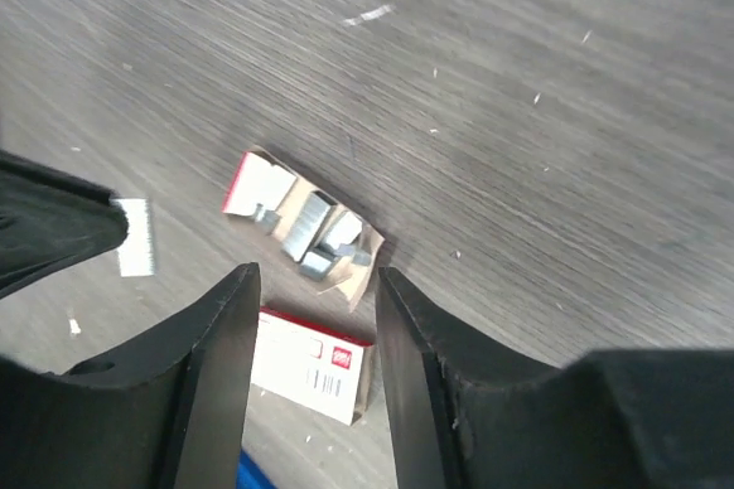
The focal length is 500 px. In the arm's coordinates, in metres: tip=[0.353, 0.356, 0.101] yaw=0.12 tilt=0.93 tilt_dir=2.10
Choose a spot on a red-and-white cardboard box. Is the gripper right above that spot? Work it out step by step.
Red-and-white cardboard box: at (314, 366)
Spot straight below the gripper: (409, 248)
Offset right in the picture ≈ -0.042 m
Offset up in the picture ≈ -0.056 m
Picture right, in the arm's axes = (cos(yaw), sin(yaw)) = (cos(0.12), sin(0.12)) = (0.993, 0.120)
Picture up, in the arm's axes = (-sin(yaw), cos(yaw)) = (-0.120, 0.993)
Move = offset right · picture right + offset up · picture up = -0.042 · (0.993, 0.120) + (-0.056) · (-0.120, 0.993) = (-0.035, -0.061) m
New position = tip + move = (0.353, 0.356) + (-0.035, -0.061) = (0.318, 0.295) m
Length of the move = √((-0.035)² + (-0.061)²) = 0.070 m
Lined up (within 0.02 m)? 0.070 ≥ 0.02, so no
